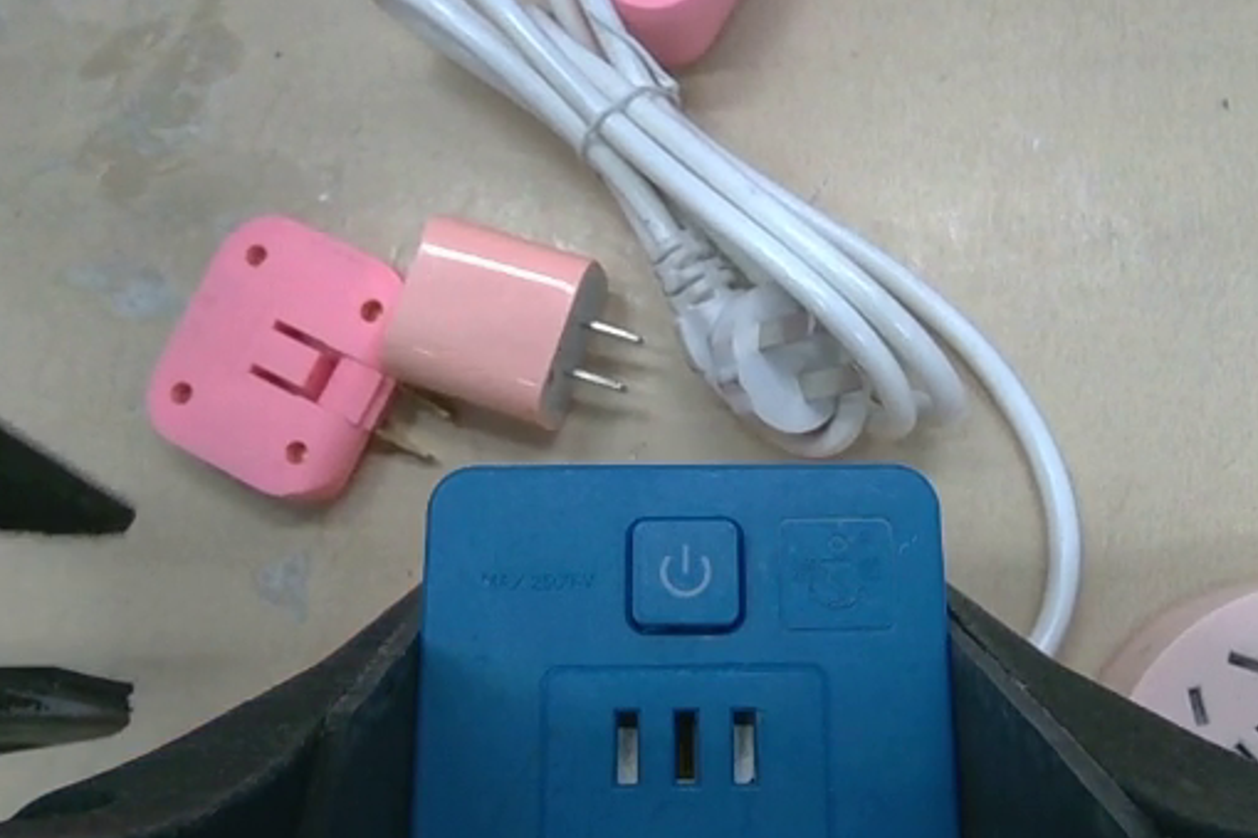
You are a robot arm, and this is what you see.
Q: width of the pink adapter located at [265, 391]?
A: The pink adapter located at [265, 391]: about 5.9cm.
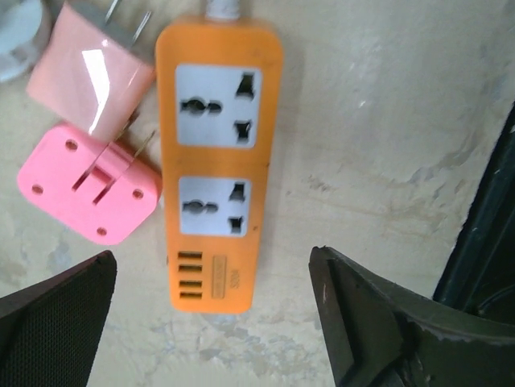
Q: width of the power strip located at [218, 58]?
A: The power strip located at [218, 58]: about 4.8cm.
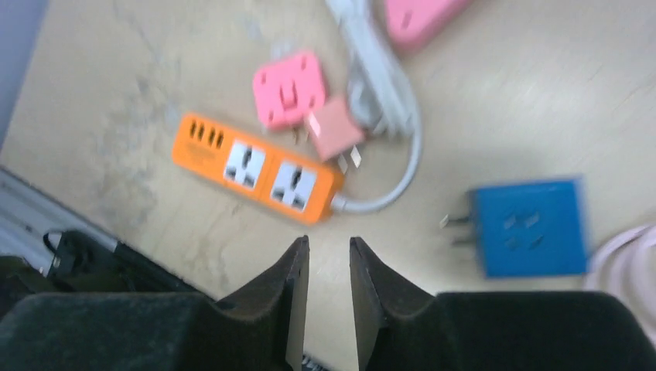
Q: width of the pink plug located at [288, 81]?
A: The pink plug located at [288, 81]: about 6.5cm.
